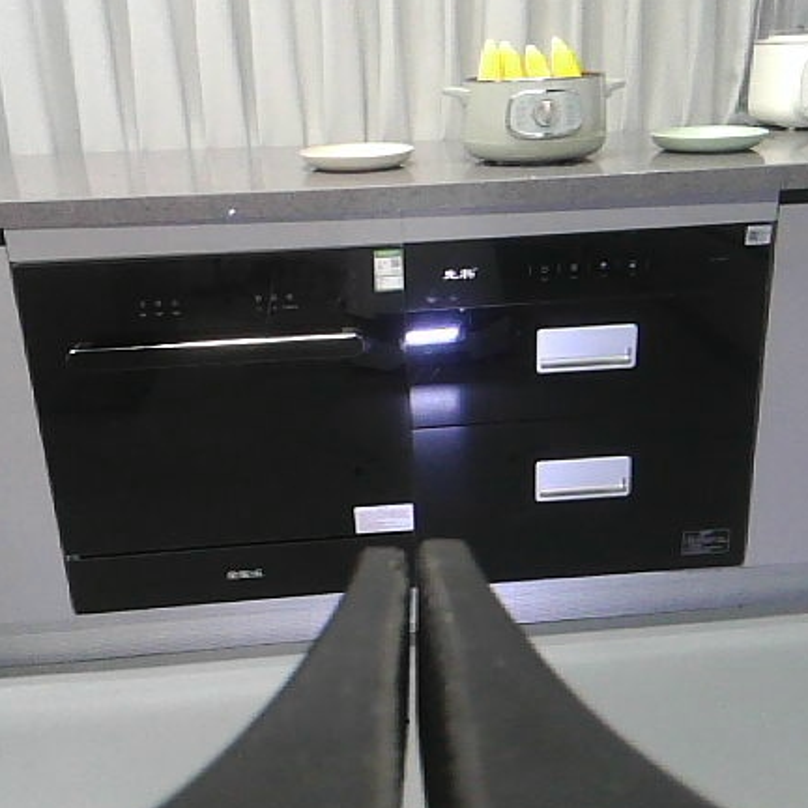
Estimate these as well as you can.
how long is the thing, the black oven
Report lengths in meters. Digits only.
1.18
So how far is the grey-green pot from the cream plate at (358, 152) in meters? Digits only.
0.35
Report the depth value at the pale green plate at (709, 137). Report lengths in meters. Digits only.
1.57
